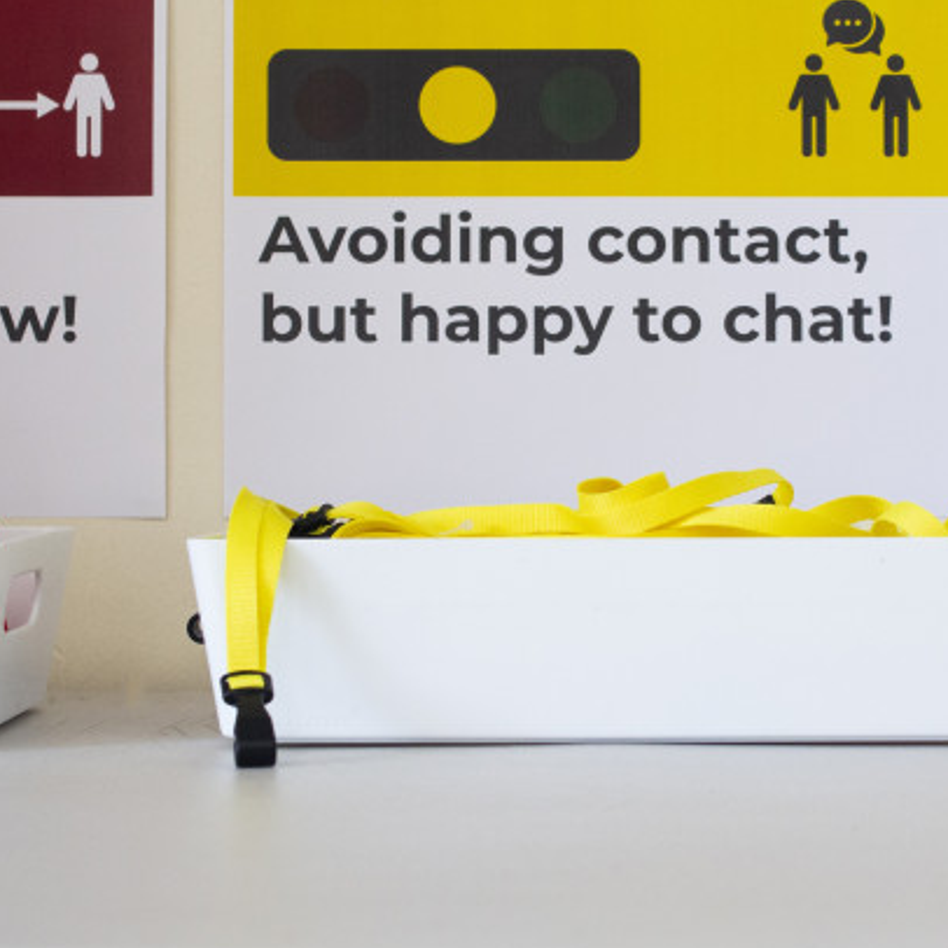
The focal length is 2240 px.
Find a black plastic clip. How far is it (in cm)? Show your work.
Pixel: (251, 720)
Edges: (244, 671), (258, 764)
Size in pixels = sqrt((258 - 244)^2 + (764 - 671)^2) = 94 px
Physical size: about 2.9 cm
Distance = focal length * physical size / size in pixels = 2240 * 2.9 / 94 = 69.1 cm
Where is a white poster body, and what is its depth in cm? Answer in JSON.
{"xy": [612, 276], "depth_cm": 85.8}
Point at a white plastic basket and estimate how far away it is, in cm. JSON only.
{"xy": [631, 640], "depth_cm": 70.7}
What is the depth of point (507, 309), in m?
0.86
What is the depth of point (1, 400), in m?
0.86
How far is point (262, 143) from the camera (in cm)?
86.2
